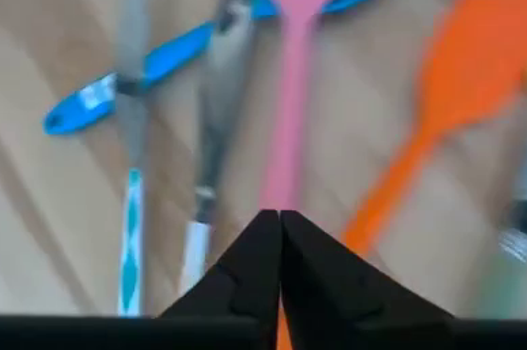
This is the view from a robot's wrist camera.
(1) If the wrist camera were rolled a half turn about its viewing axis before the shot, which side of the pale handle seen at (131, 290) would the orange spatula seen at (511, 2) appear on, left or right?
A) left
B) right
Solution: A
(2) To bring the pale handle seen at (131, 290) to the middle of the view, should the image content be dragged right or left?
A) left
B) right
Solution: B
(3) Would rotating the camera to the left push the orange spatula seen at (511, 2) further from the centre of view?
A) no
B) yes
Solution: B
